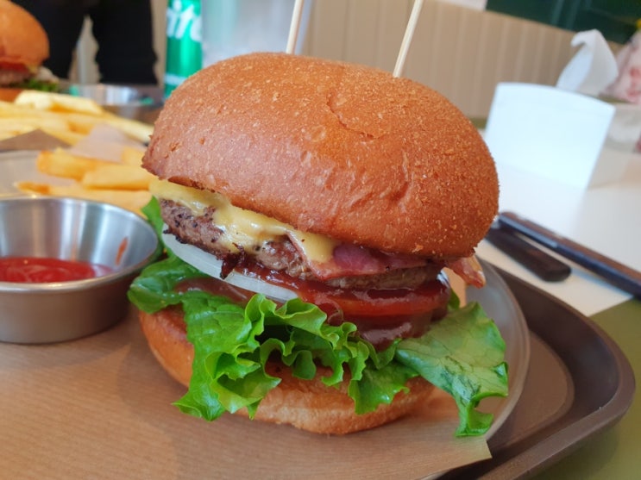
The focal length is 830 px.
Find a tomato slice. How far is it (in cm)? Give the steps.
Position in the image: (383, 299)
Edge pixels: (305, 301), (449, 297)
Size in the image = sqrt((449 - 305)^2 + (301 - 297)^2) = 144 px
Physical size ≈ 4.6 cm
Depth = focal length * physical size / size in the image = 830 * 4.6 / 144 = 26.5 cm
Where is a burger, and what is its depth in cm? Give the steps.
Position in the image: (317, 247)
Edge pixels: (227, 61), (457, 433)
Size in the image = sqrt((457 - 227)^2 + (433 - 61)^2) = 437 px
Physical size ≈ 13.7 cm
Depth = focal length * physical size / size in the image = 830 * 13.7 / 437 = 26.0 cm
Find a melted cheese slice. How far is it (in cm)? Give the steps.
Position in the image: (244, 221)
Edge pixels: (149, 185), (332, 254)
Size in the image = sqrt((332 - 149)^2 + (254 - 185)^2) = 196 px
Physical size ≈ 6.1 cm
Depth = focal length * physical size / size in the image = 830 * 6.1 / 196 = 25.8 cm
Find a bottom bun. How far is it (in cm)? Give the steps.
Position in the image: (289, 390)
Edge pixels: (147, 339), (411, 411)
Size in the image = sqrt((411 - 147)^2 + (411 - 339)^2) = 274 px
Physical size ≈ 8.6 cm
Depth = focal length * physical size / size in the image = 830 * 8.6 / 274 = 26.1 cm
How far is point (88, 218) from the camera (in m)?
0.34
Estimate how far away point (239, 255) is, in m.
0.26
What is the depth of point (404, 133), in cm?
25.5
